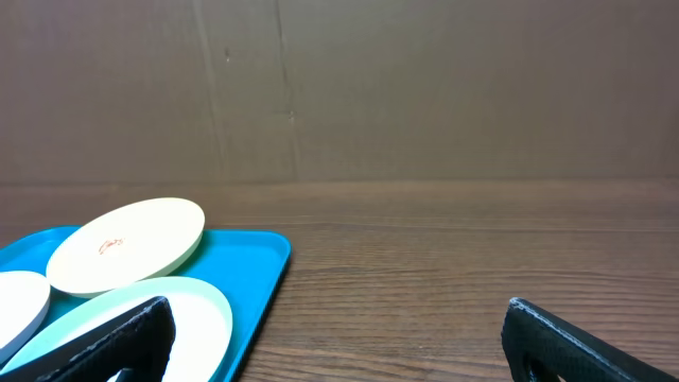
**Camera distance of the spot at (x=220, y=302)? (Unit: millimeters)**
339

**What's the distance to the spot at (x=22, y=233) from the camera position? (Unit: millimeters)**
550

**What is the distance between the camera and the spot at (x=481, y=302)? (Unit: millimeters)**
343

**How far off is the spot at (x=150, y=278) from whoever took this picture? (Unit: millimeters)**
390

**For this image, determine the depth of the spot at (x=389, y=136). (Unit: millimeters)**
602

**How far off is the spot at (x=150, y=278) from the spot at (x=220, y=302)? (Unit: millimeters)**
111

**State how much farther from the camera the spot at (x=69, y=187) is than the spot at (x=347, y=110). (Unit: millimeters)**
126

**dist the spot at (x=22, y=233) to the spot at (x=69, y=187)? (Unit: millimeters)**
199

